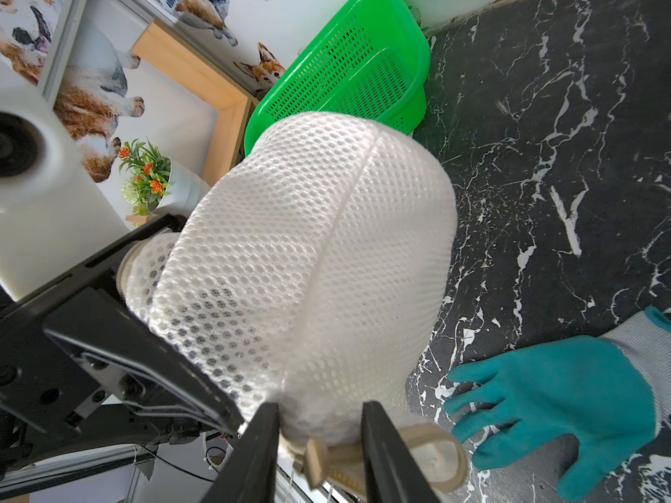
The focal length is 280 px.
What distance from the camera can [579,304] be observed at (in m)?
0.311

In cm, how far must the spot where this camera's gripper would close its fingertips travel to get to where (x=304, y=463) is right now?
1.4

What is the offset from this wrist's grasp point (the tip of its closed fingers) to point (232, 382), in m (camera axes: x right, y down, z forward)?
(-0.036, -0.004, 0.013)

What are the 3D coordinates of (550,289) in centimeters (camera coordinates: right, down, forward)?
(24.0, 4.0, 32.8)

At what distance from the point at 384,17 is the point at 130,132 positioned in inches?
24.38

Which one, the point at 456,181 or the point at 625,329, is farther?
the point at 456,181

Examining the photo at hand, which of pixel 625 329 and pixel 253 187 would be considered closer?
pixel 253 187

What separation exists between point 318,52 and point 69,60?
1.738 feet

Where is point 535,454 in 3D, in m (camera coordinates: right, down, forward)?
(0.209, 0.199, 0.304)

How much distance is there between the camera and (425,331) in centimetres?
14.1

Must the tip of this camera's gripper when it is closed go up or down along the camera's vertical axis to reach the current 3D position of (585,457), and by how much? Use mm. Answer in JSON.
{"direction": "down", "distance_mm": 126}

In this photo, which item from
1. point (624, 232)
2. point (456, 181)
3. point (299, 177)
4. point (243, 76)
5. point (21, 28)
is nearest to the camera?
point (299, 177)

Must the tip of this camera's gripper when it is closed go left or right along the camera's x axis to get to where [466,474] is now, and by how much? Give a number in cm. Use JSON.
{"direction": "right", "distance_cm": 5.0}

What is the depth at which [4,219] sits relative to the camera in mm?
105

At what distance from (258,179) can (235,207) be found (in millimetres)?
19

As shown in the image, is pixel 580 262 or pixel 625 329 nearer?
pixel 625 329

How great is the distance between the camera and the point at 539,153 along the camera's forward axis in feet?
1.202

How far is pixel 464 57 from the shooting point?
458 millimetres

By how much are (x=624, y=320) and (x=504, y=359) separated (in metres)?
0.111

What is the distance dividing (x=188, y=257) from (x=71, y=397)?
0.305 feet

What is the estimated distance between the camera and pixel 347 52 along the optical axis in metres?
0.557

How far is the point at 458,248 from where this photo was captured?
1.303ft

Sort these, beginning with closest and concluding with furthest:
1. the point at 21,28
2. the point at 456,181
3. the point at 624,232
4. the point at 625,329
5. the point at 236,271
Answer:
the point at 236,271
the point at 625,329
the point at 624,232
the point at 456,181
the point at 21,28

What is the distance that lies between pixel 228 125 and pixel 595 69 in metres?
0.717

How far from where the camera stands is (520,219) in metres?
0.362

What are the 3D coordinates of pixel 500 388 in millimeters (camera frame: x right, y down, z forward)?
(181, 141, 320)

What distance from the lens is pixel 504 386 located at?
318 mm
